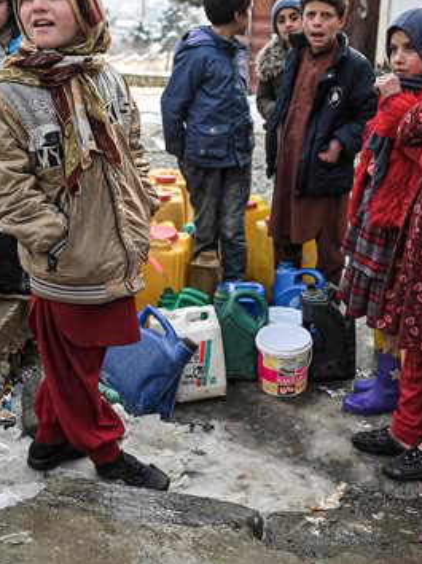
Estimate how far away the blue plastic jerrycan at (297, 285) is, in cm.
391.6
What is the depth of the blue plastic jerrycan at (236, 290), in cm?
358.6
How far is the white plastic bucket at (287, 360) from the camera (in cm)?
342.0
